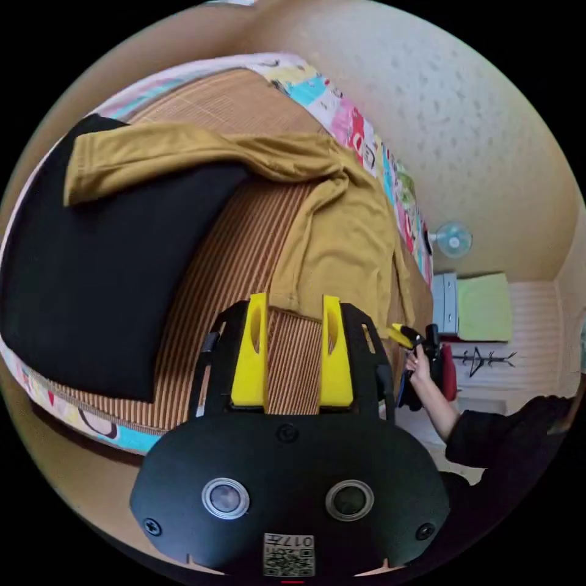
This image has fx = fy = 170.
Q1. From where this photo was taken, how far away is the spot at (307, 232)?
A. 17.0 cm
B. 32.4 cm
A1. B. 32.4 cm

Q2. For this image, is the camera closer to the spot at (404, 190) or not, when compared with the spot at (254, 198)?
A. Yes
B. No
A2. B. No

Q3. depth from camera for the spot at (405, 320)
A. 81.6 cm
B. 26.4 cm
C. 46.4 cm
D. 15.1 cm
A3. A. 81.6 cm

